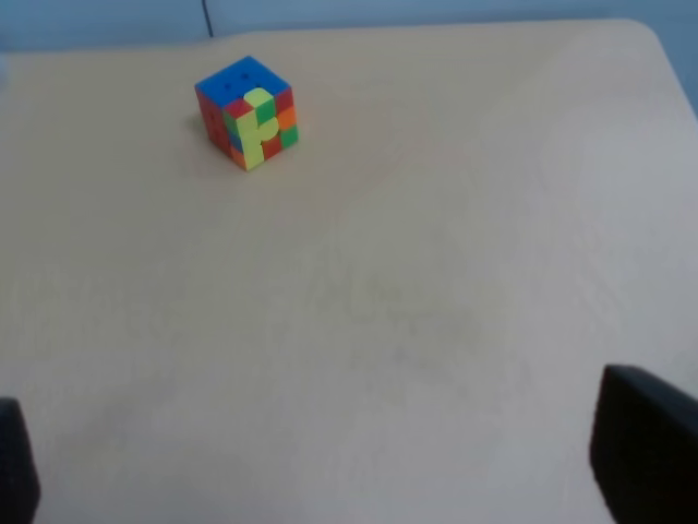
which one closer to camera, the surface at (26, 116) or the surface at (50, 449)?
the surface at (50, 449)
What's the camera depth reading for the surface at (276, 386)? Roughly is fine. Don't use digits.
seventeen inches
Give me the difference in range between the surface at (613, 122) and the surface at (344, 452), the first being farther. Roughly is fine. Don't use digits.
seven inches
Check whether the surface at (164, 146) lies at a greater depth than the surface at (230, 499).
yes
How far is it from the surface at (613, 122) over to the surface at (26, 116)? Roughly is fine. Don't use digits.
twenty-one inches
